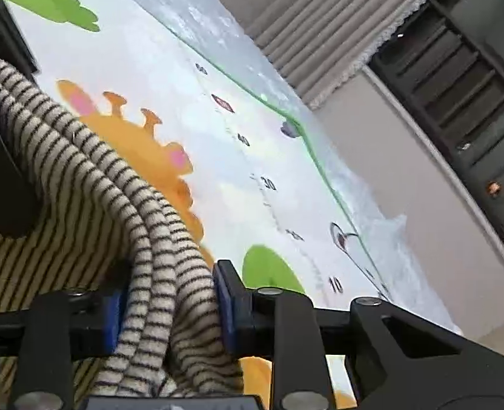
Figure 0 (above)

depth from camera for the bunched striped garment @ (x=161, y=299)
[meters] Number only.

0.111

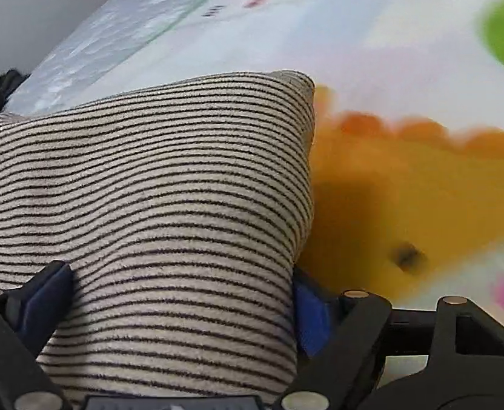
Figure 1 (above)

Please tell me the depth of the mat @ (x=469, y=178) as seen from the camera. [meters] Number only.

0.193

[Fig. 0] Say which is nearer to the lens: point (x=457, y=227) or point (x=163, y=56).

point (x=163, y=56)

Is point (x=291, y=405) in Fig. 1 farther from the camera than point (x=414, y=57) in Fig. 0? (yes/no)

no

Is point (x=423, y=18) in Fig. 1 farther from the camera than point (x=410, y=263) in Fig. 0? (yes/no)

no

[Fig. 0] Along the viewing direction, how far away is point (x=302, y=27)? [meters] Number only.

2.273

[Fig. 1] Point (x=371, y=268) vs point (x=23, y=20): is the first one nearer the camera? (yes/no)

yes

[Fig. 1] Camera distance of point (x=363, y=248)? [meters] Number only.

0.204

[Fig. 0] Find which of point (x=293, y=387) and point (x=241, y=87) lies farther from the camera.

point (x=241, y=87)

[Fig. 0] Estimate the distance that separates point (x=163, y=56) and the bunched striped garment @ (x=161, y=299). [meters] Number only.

0.678

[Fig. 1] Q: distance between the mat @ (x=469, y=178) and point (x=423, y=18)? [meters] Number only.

0.167

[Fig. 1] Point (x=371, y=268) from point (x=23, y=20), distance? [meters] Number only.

1.684

